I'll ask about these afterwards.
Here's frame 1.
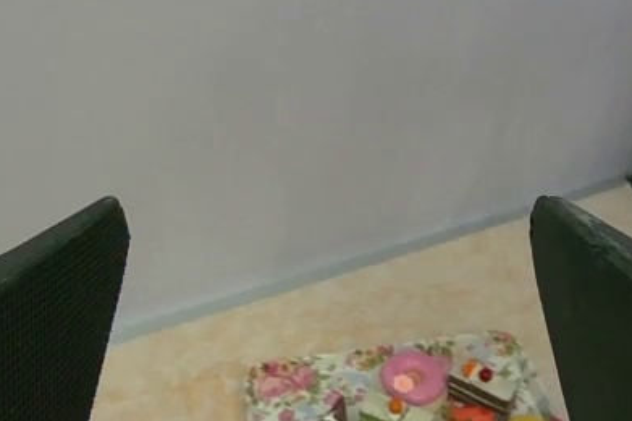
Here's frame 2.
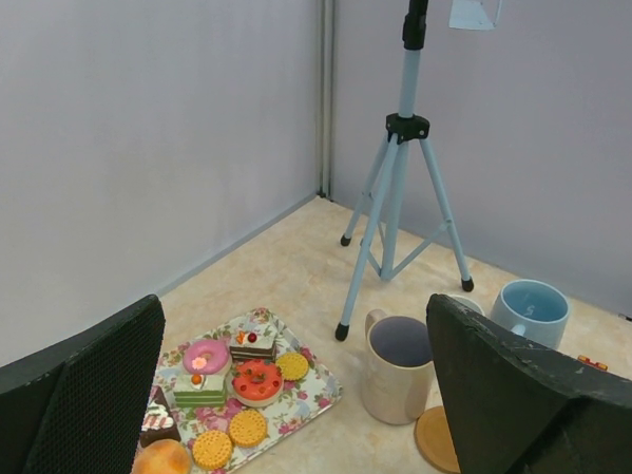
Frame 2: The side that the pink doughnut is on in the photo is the left.
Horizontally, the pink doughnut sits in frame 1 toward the right.
